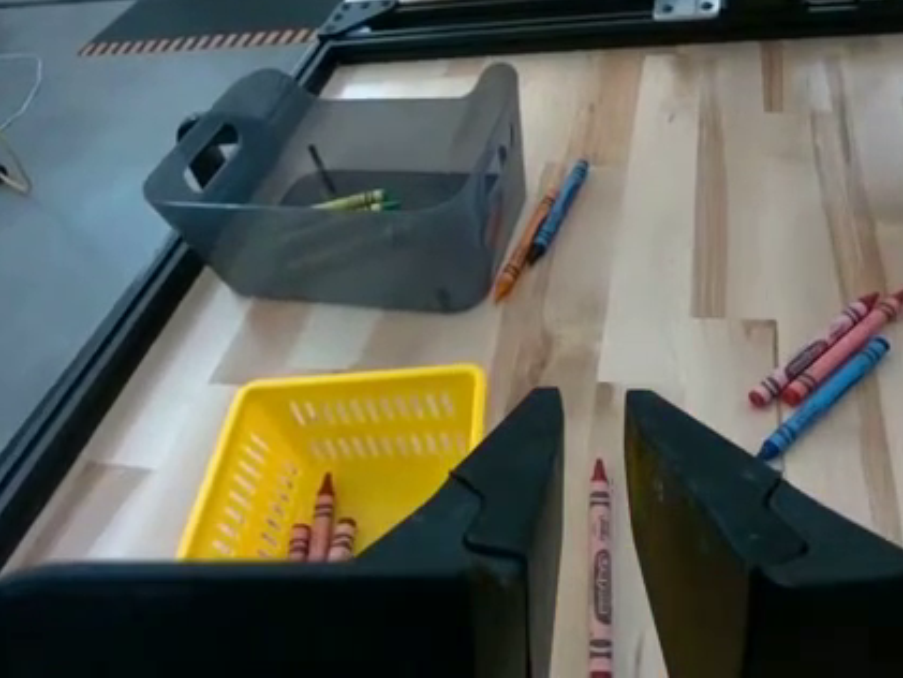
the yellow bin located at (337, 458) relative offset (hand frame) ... 10.3cm to the left, 12.8cm down, 18.6cm forward.
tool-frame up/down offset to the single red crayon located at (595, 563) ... 14.4cm down.
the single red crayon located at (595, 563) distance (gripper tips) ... 19.7cm.
